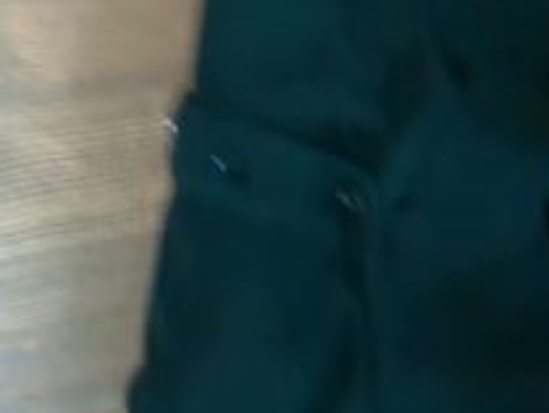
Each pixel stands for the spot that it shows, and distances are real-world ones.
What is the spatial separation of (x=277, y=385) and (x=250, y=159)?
0.248 ft

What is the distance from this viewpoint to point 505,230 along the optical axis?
10.71 inches

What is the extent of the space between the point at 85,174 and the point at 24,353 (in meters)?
0.068

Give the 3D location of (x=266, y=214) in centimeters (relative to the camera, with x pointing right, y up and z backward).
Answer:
(-0.2, -0.2, -27.4)

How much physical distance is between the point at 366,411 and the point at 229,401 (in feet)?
0.150

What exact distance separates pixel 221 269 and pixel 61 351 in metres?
0.079

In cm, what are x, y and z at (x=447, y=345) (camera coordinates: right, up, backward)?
(5.8, -4.6, -28.6)

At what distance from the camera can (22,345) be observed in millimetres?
320

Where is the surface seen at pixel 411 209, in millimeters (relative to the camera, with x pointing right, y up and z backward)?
(42, -1, -263)

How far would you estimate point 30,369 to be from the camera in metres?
0.322

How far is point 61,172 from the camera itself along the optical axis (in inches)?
12.41

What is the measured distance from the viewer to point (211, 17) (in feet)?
0.923

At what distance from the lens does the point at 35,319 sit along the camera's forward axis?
0.320 meters

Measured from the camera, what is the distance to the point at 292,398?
0.946ft

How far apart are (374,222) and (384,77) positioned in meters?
0.047

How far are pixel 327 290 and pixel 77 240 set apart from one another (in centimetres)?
9.9

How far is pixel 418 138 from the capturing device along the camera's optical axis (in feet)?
0.833

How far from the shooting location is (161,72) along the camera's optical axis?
1.042ft
